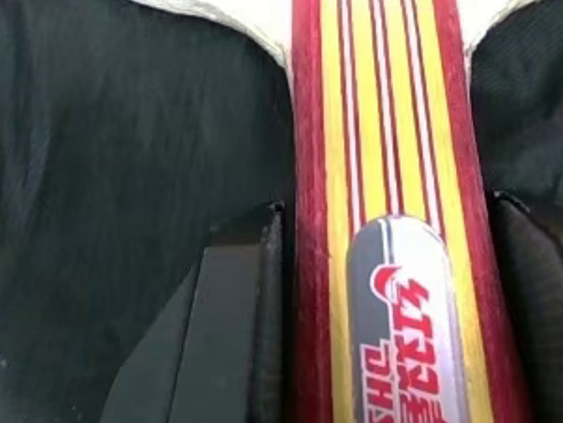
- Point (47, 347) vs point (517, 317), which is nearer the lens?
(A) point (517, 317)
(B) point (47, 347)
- A
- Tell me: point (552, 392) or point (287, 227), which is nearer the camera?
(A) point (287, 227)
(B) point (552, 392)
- B
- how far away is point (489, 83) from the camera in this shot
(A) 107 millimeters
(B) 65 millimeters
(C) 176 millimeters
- A
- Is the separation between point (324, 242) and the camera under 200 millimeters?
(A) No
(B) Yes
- B
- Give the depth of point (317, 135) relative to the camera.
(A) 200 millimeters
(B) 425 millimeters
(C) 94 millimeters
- C
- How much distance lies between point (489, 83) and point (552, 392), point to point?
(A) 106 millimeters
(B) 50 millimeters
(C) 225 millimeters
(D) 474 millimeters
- B
